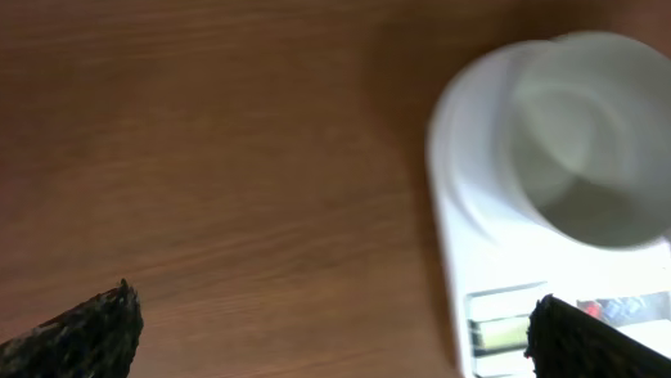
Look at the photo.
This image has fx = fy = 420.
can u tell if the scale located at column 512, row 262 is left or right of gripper Right
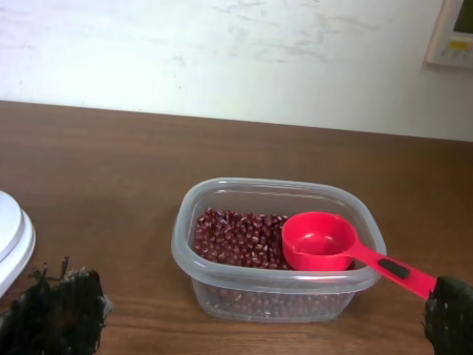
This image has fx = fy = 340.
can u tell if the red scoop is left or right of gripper Right
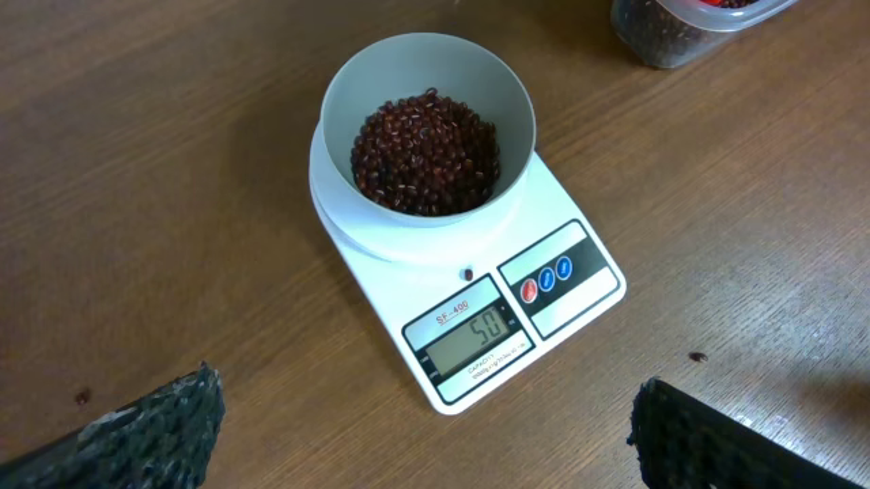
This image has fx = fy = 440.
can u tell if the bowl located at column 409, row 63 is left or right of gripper Left
